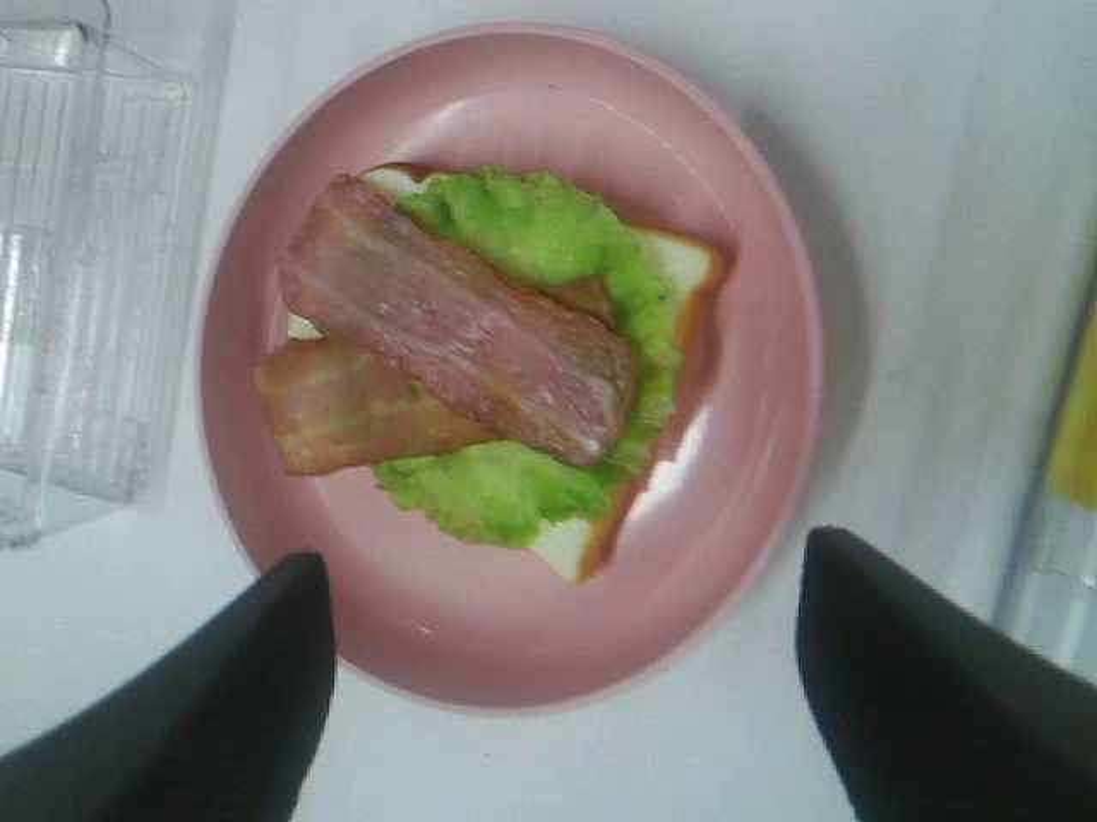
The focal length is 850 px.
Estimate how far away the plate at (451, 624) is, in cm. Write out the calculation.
Real size ≈ 19.8 cm
Opposite edges: (289, 132), (735, 595)
Apparent size = √((735 - 289)² + (595 - 132)²) = 643 px
Distance from the camera = focal length × real size / apparent size = 850 × 19.8 / 643 = 26.2 cm
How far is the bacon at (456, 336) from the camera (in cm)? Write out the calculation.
Real size ≈ 4.2 cm
Opposite edges: (426, 388), (495, 271)
Apparent size = √((495 - 426)² + (388 - 271)²) = 136 px
Distance from the camera = focal length × real size / apparent size = 850 × 4.2 / 136 = 26.2 cm
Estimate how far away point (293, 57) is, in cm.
31.7
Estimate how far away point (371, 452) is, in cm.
27.1
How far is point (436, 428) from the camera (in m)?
0.262
